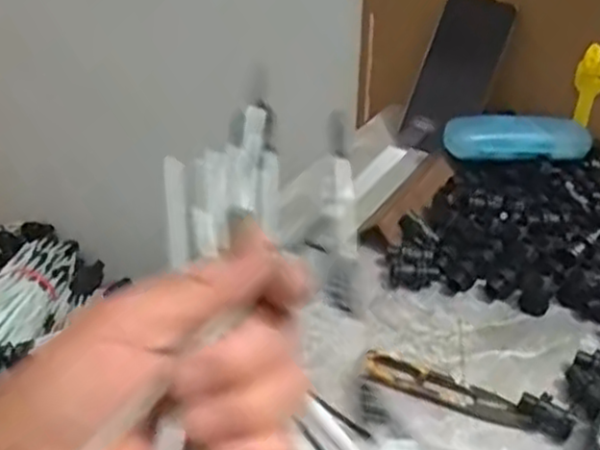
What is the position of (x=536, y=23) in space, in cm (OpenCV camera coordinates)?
(24.4, -20.8, 76.7)

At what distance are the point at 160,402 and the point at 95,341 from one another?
2.8 cm

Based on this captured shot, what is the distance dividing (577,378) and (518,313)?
0.093 m

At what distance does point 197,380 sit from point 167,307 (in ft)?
0.083

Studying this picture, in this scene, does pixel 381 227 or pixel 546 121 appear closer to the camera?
pixel 381 227

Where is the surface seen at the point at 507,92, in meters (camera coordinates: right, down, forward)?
(0.226, -0.144, 0.808)

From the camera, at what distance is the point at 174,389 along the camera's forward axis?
0.237 meters

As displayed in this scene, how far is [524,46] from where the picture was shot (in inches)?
30.72

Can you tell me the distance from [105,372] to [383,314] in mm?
370

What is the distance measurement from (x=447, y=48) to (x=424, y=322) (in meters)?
0.356

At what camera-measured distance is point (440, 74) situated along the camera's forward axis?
82.0 centimetres

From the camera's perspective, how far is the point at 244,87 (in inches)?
66.43

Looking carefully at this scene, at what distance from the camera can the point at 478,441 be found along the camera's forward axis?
0.490 meters

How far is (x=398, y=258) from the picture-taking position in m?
0.604

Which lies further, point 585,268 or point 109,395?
point 585,268

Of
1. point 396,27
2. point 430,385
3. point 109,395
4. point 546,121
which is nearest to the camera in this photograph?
point 109,395

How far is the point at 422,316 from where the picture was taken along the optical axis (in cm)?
58.6

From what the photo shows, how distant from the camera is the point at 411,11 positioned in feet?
2.732

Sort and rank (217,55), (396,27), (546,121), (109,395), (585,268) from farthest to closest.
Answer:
(217,55)
(396,27)
(546,121)
(585,268)
(109,395)

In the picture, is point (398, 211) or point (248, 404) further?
point (398, 211)

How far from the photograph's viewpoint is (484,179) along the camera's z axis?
28.72 inches

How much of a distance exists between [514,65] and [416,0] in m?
0.131

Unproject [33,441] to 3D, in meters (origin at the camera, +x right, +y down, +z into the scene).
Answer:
(-0.080, 0.065, 0.224)
